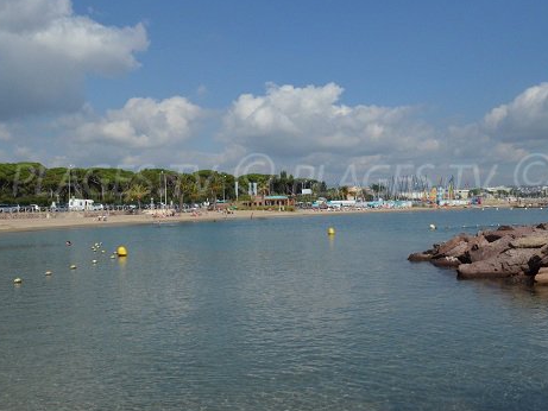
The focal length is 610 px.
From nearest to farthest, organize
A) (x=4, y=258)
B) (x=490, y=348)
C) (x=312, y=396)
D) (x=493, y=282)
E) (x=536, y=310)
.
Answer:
(x=312, y=396), (x=490, y=348), (x=536, y=310), (x=493, y=282), (x=4, y=258)

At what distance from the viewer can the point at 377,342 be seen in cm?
1989

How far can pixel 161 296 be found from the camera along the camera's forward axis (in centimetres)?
3081

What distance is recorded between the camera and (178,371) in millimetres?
17292

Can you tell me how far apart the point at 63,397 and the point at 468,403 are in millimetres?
9917

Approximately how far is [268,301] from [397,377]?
42.3 ft

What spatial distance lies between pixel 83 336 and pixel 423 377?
1224 centimetres

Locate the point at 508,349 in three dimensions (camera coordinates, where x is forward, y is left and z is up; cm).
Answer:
(1865, -727, -449)

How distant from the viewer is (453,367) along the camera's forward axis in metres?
16.9

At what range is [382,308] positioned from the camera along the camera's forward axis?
2592 cm

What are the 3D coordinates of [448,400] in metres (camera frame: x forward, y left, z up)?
(14.25, -4.13, -4.62)

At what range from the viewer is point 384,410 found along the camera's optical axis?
13740 mm

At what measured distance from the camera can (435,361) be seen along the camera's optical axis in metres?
17.5

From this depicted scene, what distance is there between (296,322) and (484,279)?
15239mm

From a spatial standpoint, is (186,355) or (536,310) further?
(536,310)

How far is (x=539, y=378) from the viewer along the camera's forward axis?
15.8 meters

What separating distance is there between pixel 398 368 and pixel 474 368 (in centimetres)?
211

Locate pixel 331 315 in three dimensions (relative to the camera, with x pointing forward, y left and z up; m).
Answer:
(24.70, -2.33, -4.49)

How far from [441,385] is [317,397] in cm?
324

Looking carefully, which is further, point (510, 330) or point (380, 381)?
point (510, 330)

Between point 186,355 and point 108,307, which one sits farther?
point 108,307

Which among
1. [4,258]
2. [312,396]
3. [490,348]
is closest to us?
[312,396]

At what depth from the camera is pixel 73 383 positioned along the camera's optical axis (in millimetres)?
16484
